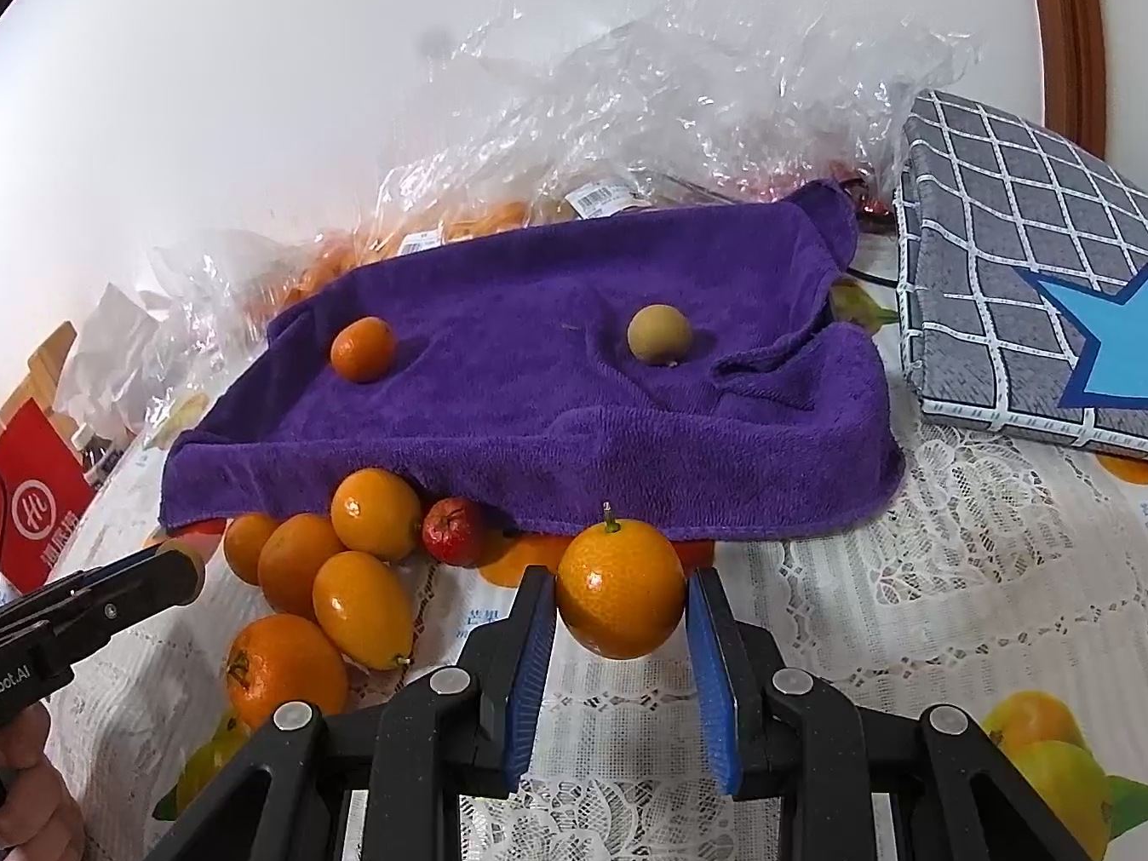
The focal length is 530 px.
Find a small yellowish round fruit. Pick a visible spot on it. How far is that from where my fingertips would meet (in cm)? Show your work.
Where the fingertips would meet: at (625, 593), depth ≈ 12.9 cm
Small yellowish round fruit: at (660, 331), depth ≈ 21.8 cm
Forward = object depth - fingertip depth = 21.8 - 12.9 = 8.9 cm
Right of the fingertips ≈ 1.6 cm
Down from the fingertips ≈ -8.6 cm
Distance = √(forward² + right² + down²) = √(8.9² + 1.6² + (-8.6)²) = 12.5 cm
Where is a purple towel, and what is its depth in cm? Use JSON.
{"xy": [513, 397], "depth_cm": 23.7}
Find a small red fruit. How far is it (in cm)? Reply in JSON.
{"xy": [451, 531], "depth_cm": 16.6}
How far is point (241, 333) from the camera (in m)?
0.36
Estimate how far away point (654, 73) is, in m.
0.32
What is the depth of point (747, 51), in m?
0.25
